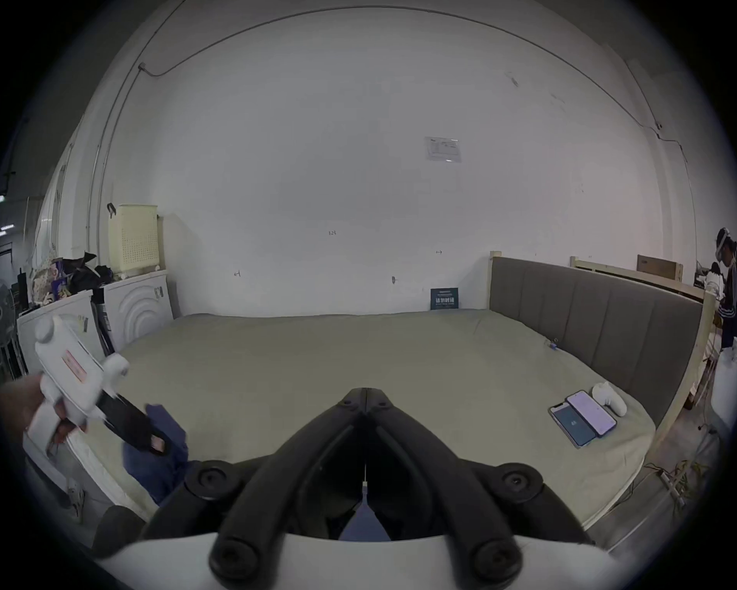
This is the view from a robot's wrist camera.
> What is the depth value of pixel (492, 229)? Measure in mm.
1175 millimetres
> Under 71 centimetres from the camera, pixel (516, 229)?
No
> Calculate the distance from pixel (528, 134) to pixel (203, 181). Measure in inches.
90.9 inches
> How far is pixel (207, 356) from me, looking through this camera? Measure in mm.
699 millimetres
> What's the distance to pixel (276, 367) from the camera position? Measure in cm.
66.5 centimetres
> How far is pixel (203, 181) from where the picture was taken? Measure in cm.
110.3 centimetres
